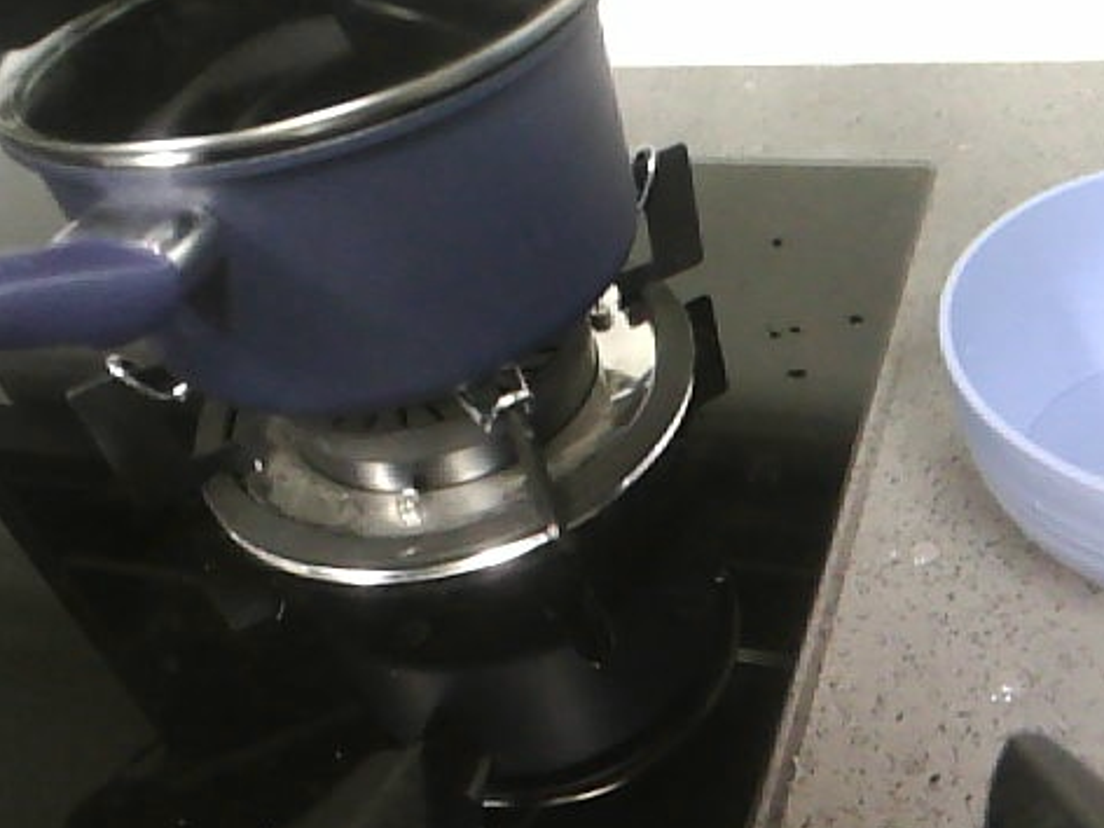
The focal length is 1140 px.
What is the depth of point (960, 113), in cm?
52.7
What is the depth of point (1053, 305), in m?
0.356
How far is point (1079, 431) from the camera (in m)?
0.362
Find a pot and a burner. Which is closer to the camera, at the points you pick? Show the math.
Pot: at (349, 199), depth ≈ 27.7 cm
Burner: at (443, 490), depth ≈ 37.1 cm
Comparison: 27.7 < 37.1
Answer: pot
